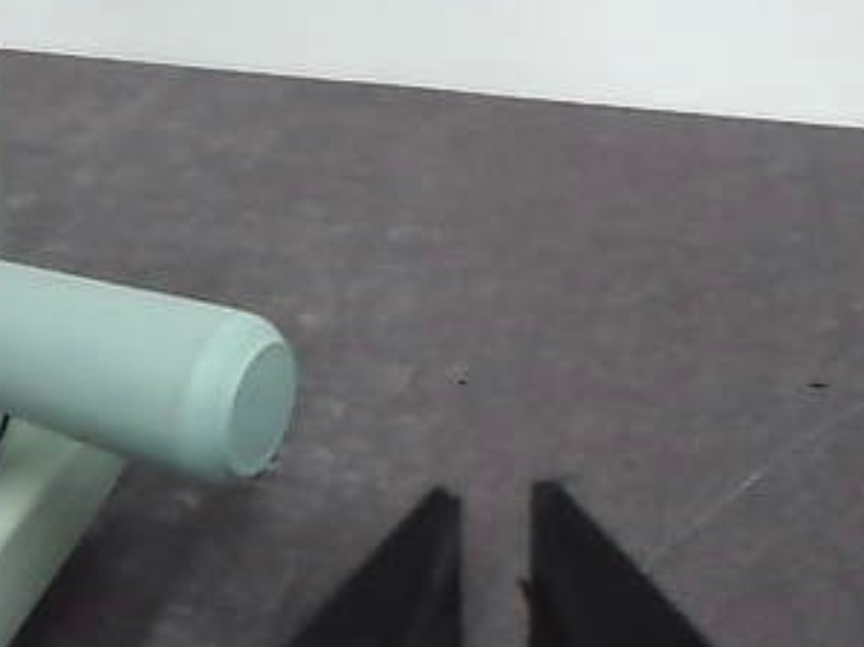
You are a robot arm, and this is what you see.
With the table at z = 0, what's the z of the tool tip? 161 millimeters
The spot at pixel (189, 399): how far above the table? 115 millimeters
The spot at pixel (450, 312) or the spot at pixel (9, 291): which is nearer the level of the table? the spot at pixel (450, 312)
